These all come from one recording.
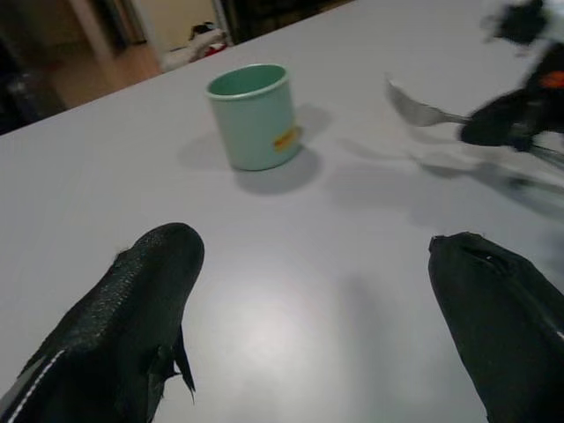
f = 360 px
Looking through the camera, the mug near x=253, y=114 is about 30.6 cm away.
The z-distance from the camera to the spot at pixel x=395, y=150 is 34.1 cm.
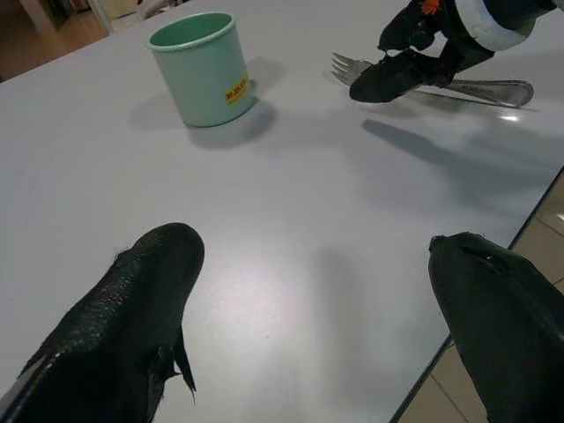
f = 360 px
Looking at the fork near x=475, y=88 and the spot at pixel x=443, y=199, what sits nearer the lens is the spot at pixel x=443, y=199.
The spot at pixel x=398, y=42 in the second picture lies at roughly 24.0 cm from the camera.
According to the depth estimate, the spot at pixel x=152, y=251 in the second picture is 7.8 cm from the camera.
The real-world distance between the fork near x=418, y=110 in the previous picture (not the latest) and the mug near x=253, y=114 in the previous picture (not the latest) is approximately 14.2 cm.
